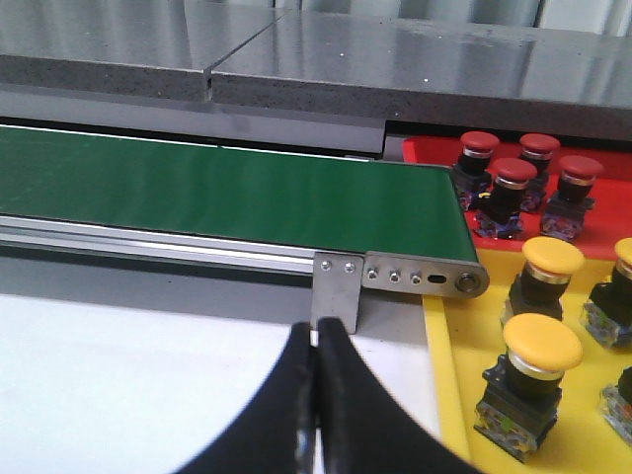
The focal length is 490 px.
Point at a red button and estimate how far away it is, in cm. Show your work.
Location: (477, 140)
Edge pixels: (460, 141), (499, 141)
Apparent size = 499 - 460 = 39 px
True size ≈ 3.7 cm
Distance from the camera = focal length * true size / apparent size = 490 * 3.7 / 39 = 46.5 cm
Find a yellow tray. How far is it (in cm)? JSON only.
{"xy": [466, 343], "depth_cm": 34.9}
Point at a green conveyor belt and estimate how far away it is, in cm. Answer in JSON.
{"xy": [183, 188], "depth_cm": 38.4}
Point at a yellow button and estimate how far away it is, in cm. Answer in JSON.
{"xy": [540, 340], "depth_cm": 24.9}
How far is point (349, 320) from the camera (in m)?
0.35
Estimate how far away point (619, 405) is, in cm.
28.8
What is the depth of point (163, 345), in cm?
33.7
